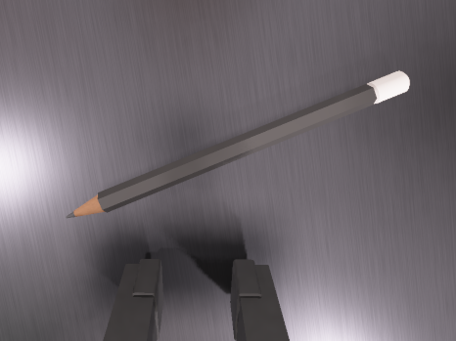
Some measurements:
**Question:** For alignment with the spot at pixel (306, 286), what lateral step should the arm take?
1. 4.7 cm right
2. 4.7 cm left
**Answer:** 1

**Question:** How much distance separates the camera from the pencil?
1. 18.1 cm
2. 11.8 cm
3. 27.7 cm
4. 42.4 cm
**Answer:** 2

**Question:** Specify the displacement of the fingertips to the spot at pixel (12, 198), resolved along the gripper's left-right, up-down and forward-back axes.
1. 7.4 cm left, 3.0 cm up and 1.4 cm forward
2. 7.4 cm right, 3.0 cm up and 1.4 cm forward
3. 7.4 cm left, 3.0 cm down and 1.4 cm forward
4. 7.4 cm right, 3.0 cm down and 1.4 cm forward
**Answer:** 1

